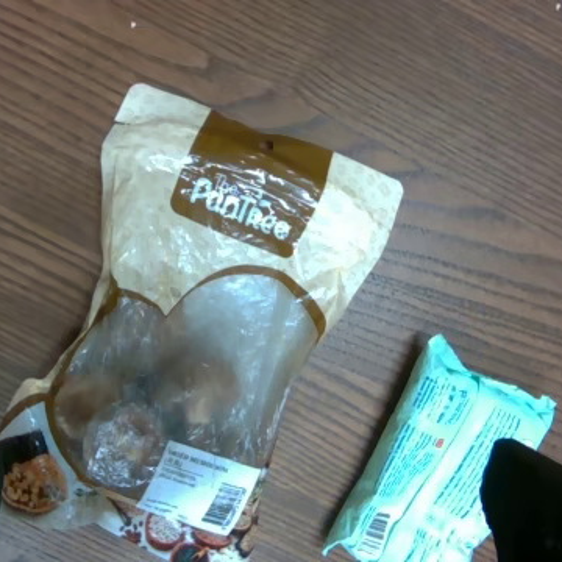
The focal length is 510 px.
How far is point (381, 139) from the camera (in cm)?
28.0
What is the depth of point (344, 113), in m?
0.278
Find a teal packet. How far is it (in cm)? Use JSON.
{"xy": [411, 520], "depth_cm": 26.1}
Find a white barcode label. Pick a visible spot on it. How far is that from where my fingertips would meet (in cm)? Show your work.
Where the fingertips would meet: pixel (232, 461), depth ≈ 9.5 cm
White barcode label: pixel (199, 489), depth ≈ 23.6 cm
Forward = object depth - fingertip depth = 23.6 - 9.5 = 14.1 cm
Right of the fingertips ≈ -1.7 cm
Down from the fingertips ≈ 6.3 cm
Total distance = √(forward² + right² + down²) = √(14.1² + (-1.7)² + 6.3²) = 15.5 cm
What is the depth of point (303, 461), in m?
0.277
